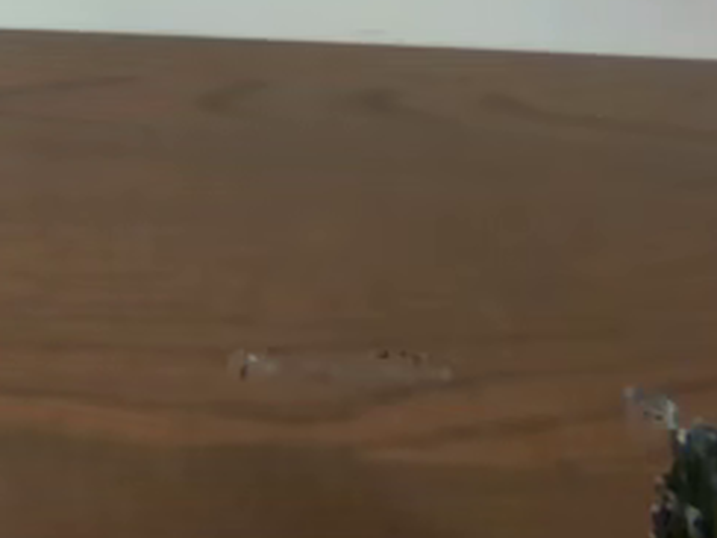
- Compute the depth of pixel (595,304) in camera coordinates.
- 42.4 cm
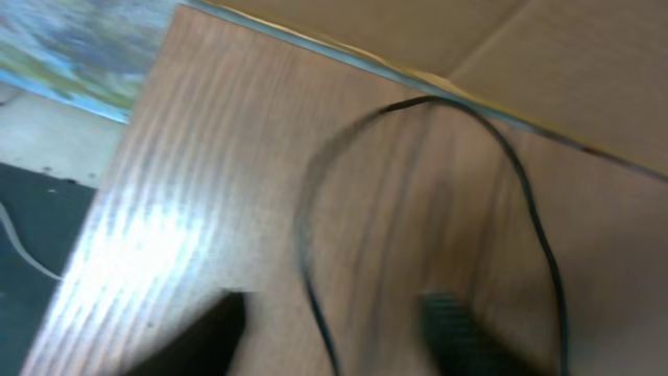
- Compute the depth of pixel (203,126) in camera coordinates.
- 23.3 cm
